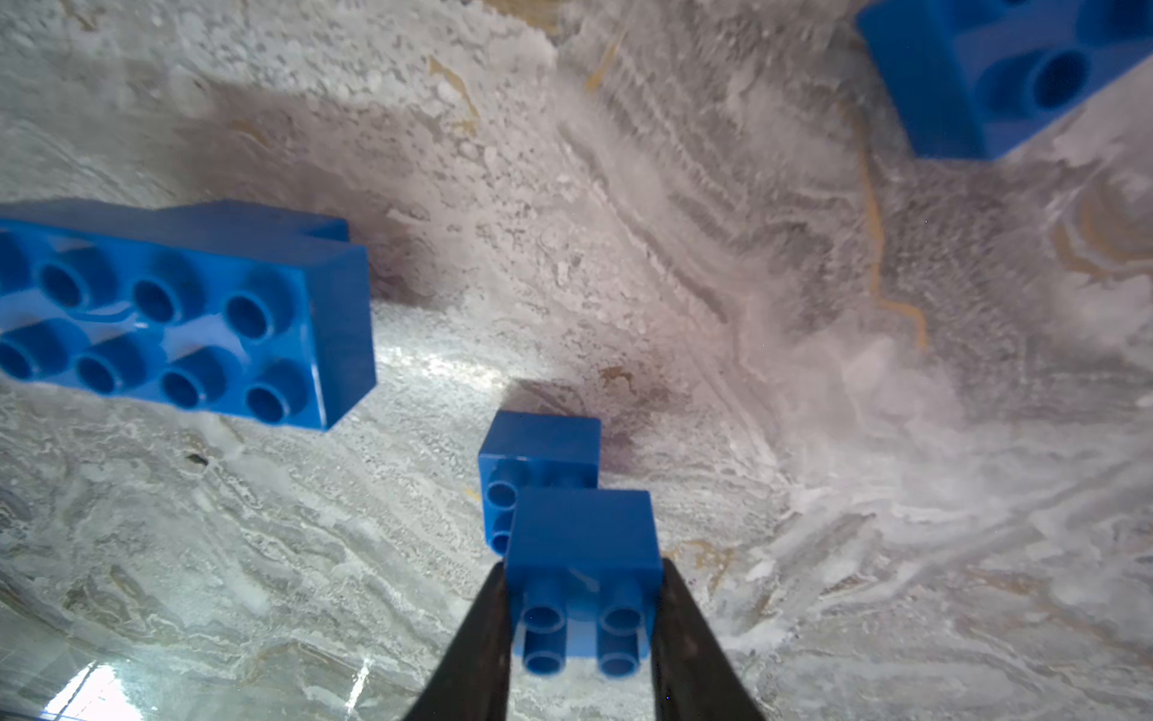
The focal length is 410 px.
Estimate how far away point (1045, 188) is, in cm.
8.8
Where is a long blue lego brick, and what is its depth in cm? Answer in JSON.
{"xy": [190, 306], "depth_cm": 6.9}
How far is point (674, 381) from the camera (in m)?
0.11
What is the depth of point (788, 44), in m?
0.08
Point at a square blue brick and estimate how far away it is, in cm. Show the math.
Position in the image: (582, 562)
Endpoints: (507, 580), (661, 584)
Size in pixels = sqrt((661 - 507)**2 + (584 - 580)**2) = 154 px
Physical size ~ 3.2 cm
Depth = focal length * physical size / size in pixels = 410 * 3.2 / 154 = 8.5 cm
